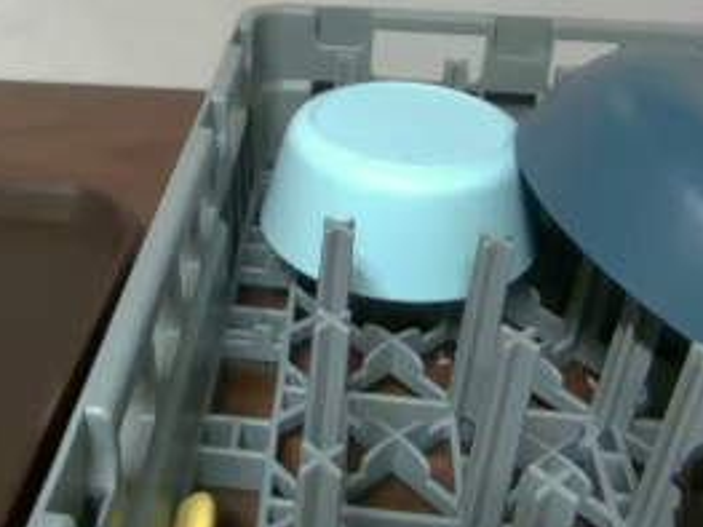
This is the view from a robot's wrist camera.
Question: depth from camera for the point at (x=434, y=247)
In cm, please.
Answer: 33.5 cm

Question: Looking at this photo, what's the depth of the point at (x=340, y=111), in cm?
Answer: 36.6 cm

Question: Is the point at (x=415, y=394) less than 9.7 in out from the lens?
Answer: No

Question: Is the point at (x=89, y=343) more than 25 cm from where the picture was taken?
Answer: Yes

